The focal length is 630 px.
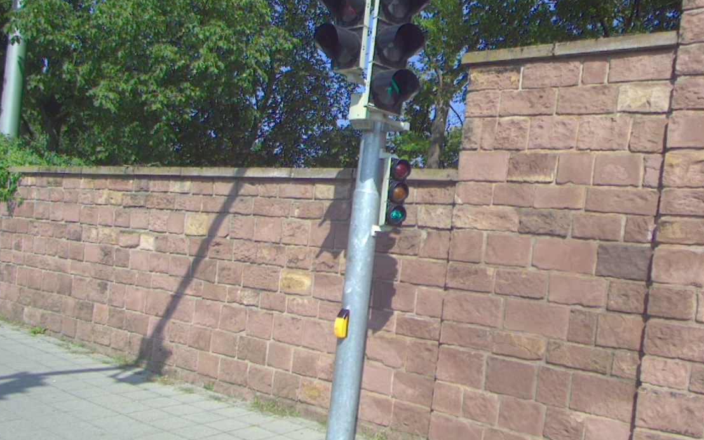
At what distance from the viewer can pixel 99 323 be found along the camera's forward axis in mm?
7611

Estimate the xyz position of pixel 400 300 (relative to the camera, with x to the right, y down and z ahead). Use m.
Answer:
(0.39, 0.61, 4.96)

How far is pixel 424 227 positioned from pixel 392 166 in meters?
0.80

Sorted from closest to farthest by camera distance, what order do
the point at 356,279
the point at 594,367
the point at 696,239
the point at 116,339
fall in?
the point at 696,239 < the point at 594,367 < the point at 356,279 < the point at 116,339

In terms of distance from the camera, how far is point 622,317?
3.79 metres

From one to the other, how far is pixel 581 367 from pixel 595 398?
211 millimetres

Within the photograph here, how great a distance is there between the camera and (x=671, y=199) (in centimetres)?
364

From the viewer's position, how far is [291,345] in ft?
18.6

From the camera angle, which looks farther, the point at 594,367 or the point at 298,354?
the point at 298,354

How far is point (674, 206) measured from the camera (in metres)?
3.63

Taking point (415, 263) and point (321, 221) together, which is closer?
point (415, 263)

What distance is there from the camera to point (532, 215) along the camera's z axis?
4.21 metres

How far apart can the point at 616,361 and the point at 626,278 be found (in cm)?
51

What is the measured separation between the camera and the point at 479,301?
4.47 metres

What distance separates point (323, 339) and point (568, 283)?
89.2 inches

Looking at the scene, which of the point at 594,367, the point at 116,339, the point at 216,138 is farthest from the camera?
the point at 216,138

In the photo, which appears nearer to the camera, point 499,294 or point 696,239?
point 696,239

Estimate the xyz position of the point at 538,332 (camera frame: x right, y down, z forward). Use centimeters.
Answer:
(128, 73, 414)

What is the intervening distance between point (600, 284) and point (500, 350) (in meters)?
0.84

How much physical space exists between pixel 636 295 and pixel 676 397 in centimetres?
65

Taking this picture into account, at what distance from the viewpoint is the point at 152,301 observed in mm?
7024

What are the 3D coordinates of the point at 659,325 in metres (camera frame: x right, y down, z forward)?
(1.87, 0.61, 3.59)

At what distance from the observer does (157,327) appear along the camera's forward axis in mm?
6900
